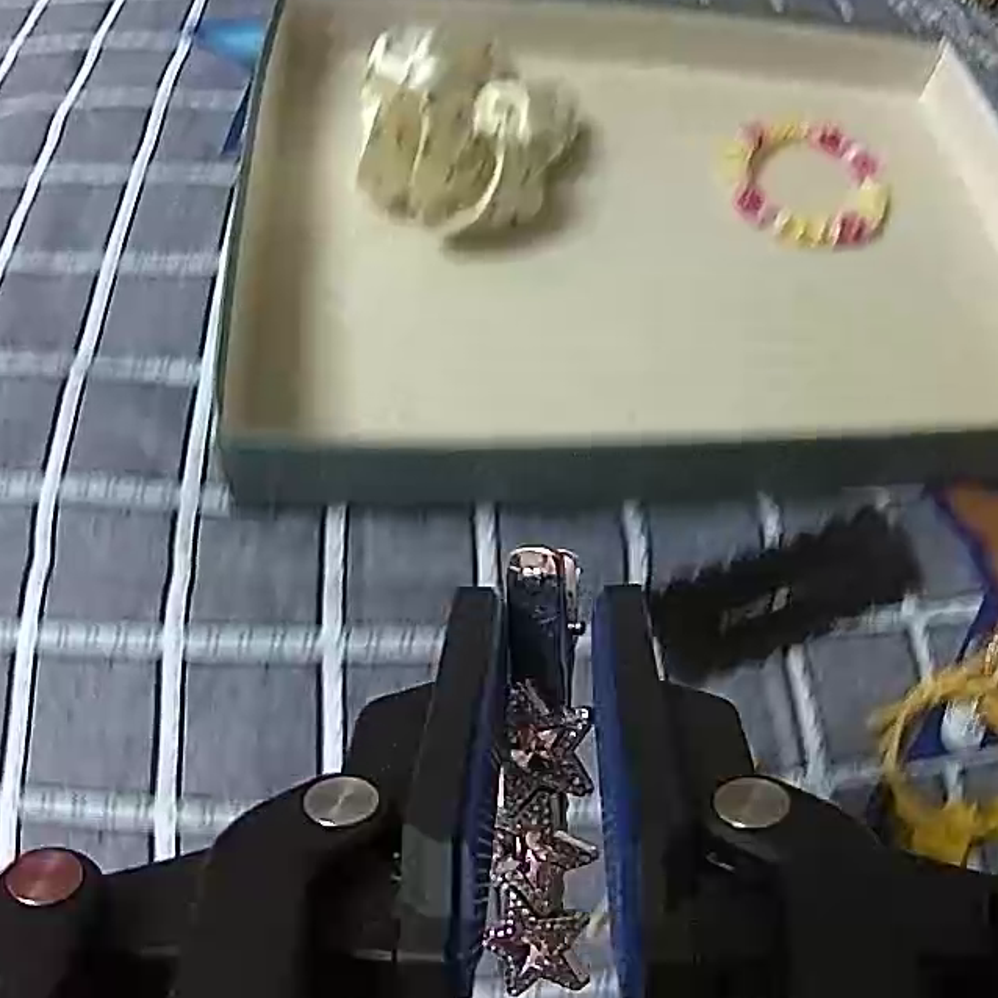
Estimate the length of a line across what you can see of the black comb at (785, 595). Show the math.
Physical span ≈ 2.9 cm
Edge pixels: (766, 546), (804, 644)
Span in pixels = √((804 - 766)² + (644 - 546)²) = 105 px
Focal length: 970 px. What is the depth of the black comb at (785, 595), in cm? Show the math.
Depth = focal length · physical span / span in pixels = 970 · 2.9 / 105 = 26.8 cm
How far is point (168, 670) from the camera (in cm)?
21.4
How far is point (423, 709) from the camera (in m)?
0.089
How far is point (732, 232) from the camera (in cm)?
33.4
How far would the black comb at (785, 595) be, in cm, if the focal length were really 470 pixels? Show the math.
Depth = focal length · physical span / span in pixels = 470 · 2.9 / 105 = 13.0 cm
